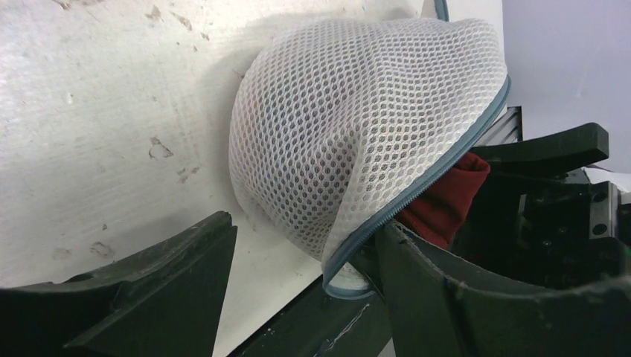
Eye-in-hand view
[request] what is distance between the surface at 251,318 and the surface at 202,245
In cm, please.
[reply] Roughly 15.0 cm.
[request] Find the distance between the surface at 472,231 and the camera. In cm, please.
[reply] It's roughly 21.4 cm from the lens.
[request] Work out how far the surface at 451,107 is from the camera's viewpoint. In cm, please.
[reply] The camera is 13.1 cm from the surface at 451,107.
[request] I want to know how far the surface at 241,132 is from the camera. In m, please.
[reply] 0.168 m from the camera.
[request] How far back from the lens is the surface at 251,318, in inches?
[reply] Approximately 9.2 in.
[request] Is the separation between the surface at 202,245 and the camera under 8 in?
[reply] yep
